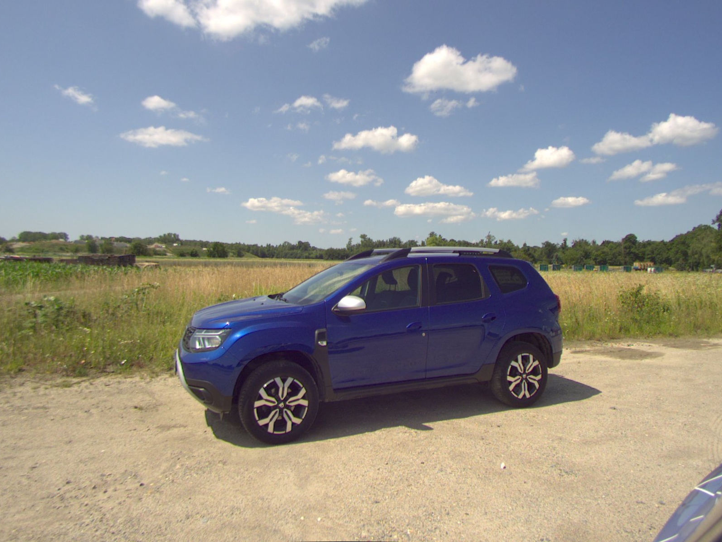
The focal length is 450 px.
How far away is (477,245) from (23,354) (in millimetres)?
6006

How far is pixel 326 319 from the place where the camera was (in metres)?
4.05

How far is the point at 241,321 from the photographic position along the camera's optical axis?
12.3 feet

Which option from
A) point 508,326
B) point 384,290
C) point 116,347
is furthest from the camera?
point 116,347

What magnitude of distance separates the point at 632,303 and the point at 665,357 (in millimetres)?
3410

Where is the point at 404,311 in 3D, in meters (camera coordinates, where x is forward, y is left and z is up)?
(4.34, -0.42, -0.38)

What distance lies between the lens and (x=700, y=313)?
37.7 ft

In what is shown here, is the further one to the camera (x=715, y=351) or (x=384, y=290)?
(x=715, y=351)

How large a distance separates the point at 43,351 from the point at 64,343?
277 mm

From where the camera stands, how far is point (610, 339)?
957cm

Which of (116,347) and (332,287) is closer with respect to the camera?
(332,287)

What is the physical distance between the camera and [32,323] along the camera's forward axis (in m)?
7.11

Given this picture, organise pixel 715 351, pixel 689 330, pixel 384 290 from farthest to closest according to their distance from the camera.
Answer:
1. pixel 689 330
2. pixel 715 351
3. pixel 384 290

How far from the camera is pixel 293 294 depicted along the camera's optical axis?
4.79 meters

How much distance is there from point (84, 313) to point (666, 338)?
11638 mm

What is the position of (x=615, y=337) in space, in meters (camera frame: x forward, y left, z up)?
(9.89, -5.52, -1.38)

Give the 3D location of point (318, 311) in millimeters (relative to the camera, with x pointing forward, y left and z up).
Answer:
(4052, 385, -357)

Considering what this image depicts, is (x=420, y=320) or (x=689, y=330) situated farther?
(x=689, y=330)

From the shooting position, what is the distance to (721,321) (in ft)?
38.1

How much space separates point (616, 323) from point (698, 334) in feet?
6.29

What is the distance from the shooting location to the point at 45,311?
712cm

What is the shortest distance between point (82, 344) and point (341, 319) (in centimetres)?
410

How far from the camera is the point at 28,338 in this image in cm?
656
